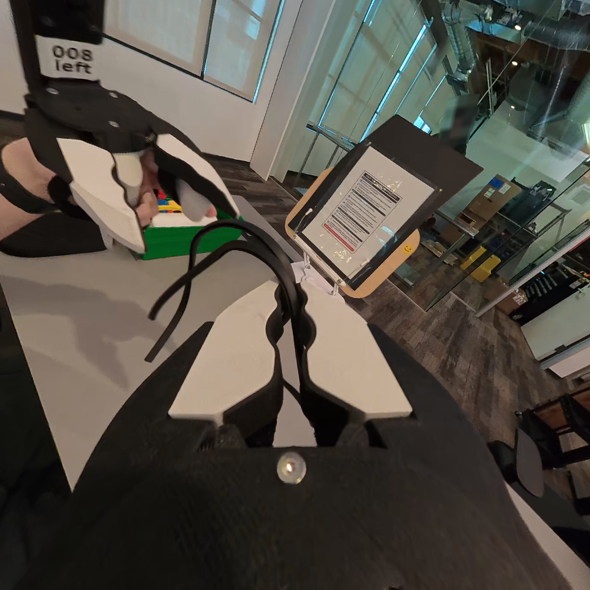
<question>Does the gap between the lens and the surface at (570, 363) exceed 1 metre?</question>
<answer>Yes</answer>
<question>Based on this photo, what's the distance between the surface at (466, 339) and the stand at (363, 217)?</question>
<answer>2.90 metres</answer>
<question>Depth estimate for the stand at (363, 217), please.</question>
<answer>0.65 metres</answer>
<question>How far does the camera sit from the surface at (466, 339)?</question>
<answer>2.82 metres</answer>
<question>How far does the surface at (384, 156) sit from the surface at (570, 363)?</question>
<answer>4.20 metres</answer>
